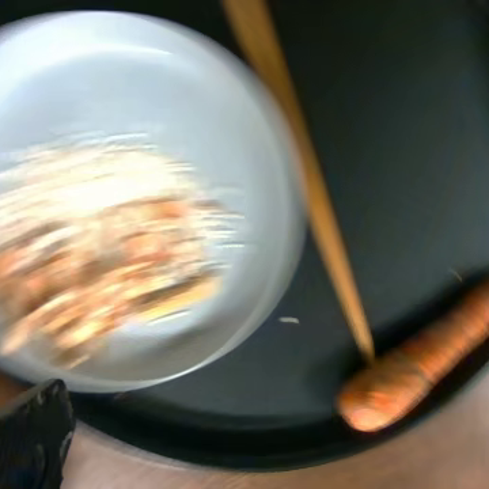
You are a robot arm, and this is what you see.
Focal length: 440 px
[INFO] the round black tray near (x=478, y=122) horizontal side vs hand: right
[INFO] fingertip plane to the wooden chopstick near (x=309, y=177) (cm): 17.0
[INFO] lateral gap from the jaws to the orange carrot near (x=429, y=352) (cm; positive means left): -8.2
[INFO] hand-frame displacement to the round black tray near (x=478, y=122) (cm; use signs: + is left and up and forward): [-11.0, 2.4, 19.0]
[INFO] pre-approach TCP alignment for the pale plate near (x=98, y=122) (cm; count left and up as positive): [10.0, 2.9]
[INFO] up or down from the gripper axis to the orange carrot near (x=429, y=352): down
